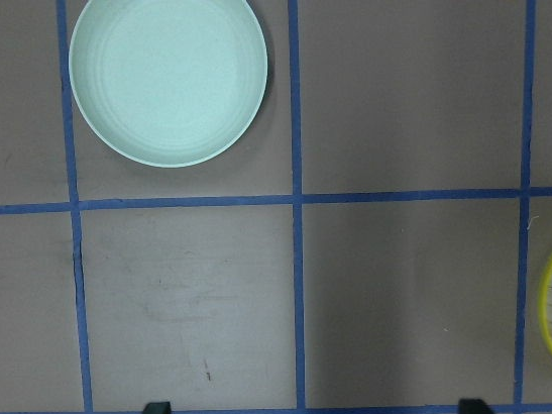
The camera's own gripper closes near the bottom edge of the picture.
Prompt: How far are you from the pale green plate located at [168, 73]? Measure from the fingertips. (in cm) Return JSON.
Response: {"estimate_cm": 42.0}

